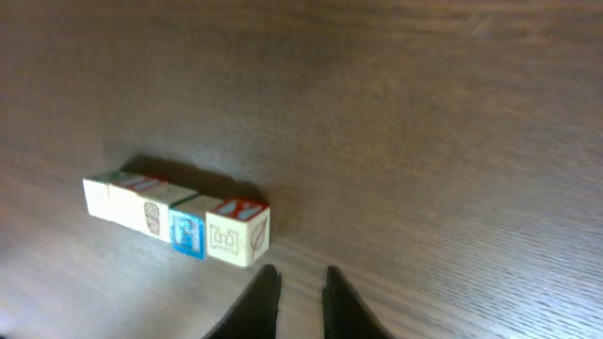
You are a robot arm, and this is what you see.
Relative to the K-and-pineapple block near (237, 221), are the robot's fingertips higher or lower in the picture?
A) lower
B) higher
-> A
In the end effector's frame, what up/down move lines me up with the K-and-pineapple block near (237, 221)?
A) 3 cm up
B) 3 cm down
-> B
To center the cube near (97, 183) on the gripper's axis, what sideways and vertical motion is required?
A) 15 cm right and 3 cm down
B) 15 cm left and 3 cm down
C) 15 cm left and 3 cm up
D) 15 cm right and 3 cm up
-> B
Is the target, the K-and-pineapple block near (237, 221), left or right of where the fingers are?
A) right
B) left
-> B
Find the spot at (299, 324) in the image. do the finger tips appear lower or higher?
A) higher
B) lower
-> A
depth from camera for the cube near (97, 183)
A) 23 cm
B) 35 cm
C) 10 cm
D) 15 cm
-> A
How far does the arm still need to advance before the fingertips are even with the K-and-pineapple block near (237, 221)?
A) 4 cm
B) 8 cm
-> B
